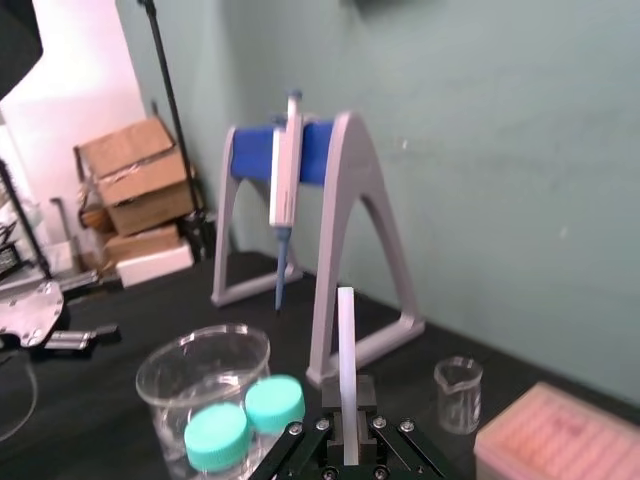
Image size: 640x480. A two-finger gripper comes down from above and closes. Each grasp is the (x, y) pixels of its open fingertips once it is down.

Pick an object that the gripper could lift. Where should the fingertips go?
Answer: [[423, 397], [494, 403]]

